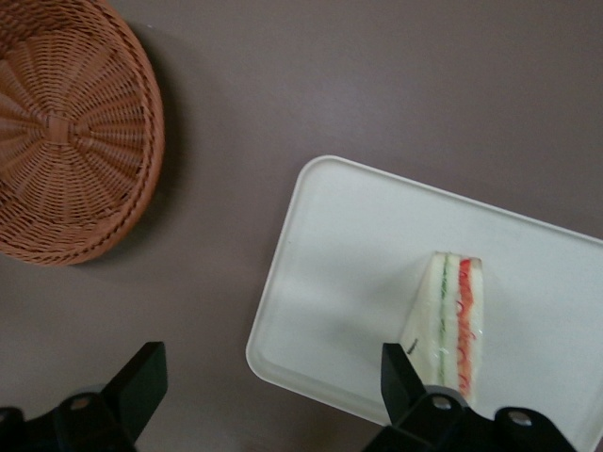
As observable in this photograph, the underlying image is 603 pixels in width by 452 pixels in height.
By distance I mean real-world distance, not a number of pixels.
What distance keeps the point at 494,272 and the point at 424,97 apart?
0.626 ft

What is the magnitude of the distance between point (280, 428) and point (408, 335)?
0.193m

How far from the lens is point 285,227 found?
1.287ft

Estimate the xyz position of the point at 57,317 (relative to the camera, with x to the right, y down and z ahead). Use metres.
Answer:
(-0.317, 0.111, 0.465)

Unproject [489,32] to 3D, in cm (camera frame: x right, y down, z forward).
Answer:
(17.5, -18.8, 34.3)

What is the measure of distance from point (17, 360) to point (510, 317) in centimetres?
61.0

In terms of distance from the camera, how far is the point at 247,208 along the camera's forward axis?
405 millimetres

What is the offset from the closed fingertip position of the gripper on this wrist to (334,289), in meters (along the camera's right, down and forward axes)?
(0.045, 0.012, 0.237)

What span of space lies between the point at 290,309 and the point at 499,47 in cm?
33.7

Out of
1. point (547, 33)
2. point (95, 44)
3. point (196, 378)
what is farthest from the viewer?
point (196, 378)

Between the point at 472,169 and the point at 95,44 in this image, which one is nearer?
the point at 472,169

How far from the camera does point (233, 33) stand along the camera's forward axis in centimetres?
38.1

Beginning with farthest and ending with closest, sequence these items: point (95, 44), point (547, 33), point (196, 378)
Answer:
1. point (196, 378)
2. point (95, 44)
3. point (547, 33)

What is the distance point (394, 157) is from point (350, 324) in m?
0.185

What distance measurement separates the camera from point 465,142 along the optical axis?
360 millimetres

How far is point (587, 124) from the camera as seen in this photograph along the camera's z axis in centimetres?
34.1

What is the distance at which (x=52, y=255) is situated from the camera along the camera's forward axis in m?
0.390

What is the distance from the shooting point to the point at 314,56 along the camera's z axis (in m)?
0.372

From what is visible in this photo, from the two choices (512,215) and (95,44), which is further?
(95,44)

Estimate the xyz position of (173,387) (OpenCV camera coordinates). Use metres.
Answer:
(-0.162, 0.195, 0.452)

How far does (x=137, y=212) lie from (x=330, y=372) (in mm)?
271

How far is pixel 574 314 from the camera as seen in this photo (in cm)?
36.4

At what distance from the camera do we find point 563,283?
0.362 meters

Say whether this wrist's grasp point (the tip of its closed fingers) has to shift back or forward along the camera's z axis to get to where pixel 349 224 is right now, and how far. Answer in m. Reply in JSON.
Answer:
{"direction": "forward", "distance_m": 0.225}

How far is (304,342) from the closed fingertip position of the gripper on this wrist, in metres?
0.262

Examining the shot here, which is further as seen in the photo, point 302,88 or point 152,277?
point 152,277

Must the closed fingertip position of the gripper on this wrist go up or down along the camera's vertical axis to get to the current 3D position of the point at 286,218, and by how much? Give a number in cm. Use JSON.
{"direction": "up", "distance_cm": 6.5}
